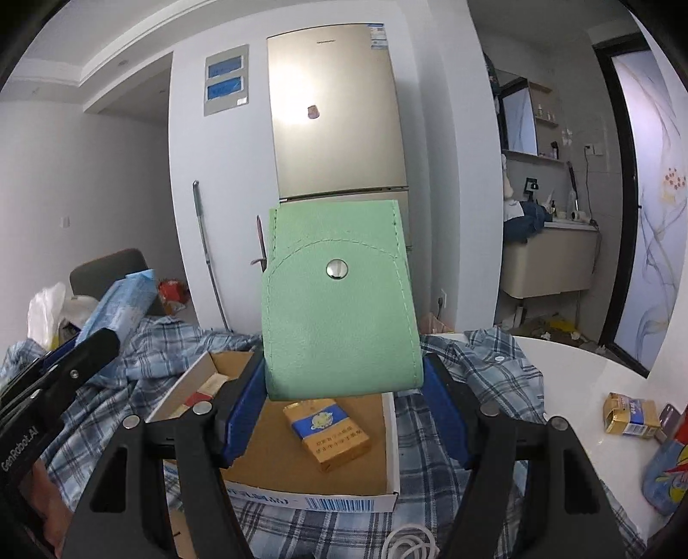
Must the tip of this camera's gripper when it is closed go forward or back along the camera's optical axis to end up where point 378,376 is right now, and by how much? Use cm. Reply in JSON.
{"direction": "back", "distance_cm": 2.2}

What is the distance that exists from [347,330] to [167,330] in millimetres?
463

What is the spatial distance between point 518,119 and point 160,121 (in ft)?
13.12

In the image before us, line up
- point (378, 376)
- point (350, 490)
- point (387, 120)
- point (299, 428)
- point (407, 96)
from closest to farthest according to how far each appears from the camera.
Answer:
point (378, 376)
point (350, 490)
point (299, 428)
point (387, 120)
point (407, 96)

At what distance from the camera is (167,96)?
71.90 inches

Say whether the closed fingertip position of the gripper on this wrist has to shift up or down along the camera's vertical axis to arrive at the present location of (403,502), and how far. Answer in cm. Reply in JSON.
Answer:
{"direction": "down", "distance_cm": 13.6}

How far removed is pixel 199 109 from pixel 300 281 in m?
1.91

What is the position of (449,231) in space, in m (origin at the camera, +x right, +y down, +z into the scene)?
(0.543, -0.281, 1.243)

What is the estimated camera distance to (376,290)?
0.12 m

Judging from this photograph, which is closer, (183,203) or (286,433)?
(286,433)

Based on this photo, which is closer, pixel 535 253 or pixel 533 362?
pixel 533 362

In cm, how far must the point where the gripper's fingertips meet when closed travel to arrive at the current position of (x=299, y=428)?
14.6

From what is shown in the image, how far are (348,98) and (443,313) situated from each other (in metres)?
1.22

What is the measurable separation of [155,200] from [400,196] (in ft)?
9.99

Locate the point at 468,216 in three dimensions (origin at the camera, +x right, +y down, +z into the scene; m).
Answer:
(0.572, -0.323, 1.078)

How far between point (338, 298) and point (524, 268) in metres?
1.37

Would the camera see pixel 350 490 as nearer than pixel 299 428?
Yes

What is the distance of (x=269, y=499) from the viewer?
0.15 m

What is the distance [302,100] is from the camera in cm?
86.4

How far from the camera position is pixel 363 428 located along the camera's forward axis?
24.1 centimetres

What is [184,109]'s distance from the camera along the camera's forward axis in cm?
126.6

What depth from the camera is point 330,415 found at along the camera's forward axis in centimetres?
23.8

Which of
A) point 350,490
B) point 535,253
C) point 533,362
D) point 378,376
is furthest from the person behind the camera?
point 535,253

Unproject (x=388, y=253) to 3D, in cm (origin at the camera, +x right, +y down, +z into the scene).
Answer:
(2.2, -1.6, 12.4)

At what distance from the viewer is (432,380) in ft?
0.32

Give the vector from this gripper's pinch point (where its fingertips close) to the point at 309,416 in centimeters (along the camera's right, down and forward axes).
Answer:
(-3.5, 9.3, 11.2)

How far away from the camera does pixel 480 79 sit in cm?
83.2
